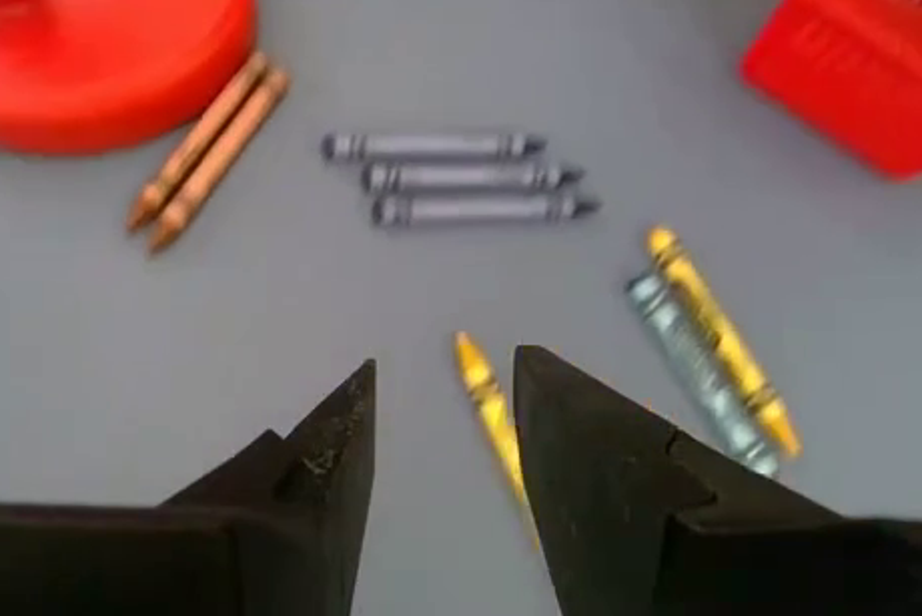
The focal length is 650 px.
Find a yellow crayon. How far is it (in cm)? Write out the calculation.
Pixel: (766, 406)
Endpoints: (652, 229), (797, 453)
Apparent size = sqrt((797 - 652)^2 + (453 - 229)^2) = 267 px
Physical size: about 9.4 cm
Distance from the camera = focal length * physical size / apparent size = 650 * 9.4 / 267 = 22.9 cm
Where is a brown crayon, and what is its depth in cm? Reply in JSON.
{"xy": [199, 185], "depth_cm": 23.2}
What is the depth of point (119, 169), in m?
0.24
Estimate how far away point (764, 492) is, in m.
0.06
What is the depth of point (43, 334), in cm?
21.0
